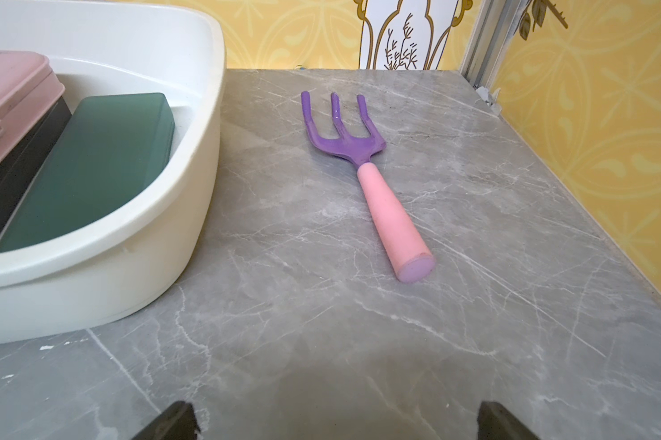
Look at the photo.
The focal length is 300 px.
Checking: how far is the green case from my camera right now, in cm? I'd estimate 21.9 cm.
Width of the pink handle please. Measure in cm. Something like 2.3 cm.
